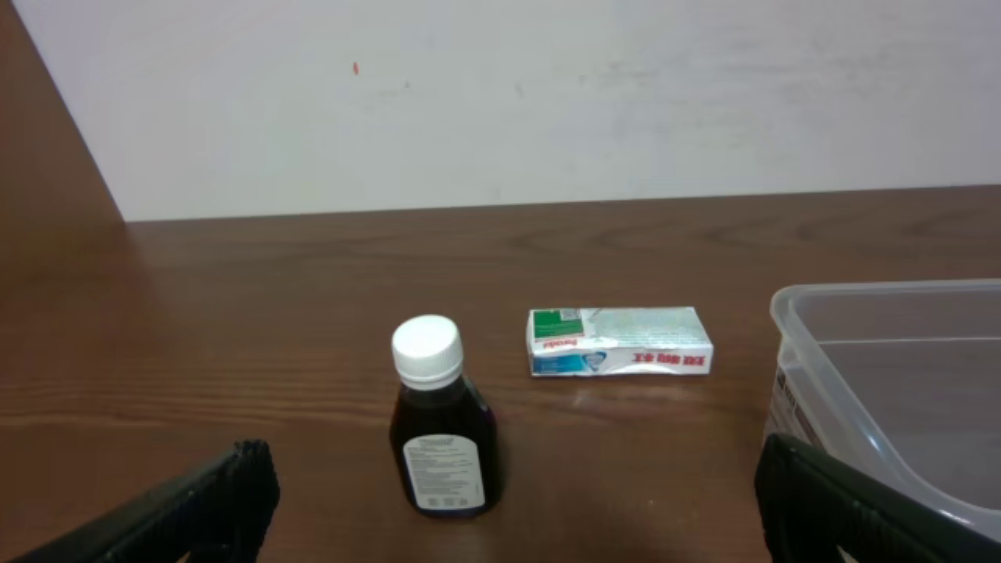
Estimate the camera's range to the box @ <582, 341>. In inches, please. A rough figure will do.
about 13 in
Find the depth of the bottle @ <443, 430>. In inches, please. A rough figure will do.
about 9 in
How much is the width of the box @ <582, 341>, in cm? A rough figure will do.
about 5 cm
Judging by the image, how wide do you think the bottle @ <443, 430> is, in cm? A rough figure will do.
about 5 cm
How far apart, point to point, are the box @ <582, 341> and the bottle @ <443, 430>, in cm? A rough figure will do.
about 13 cm
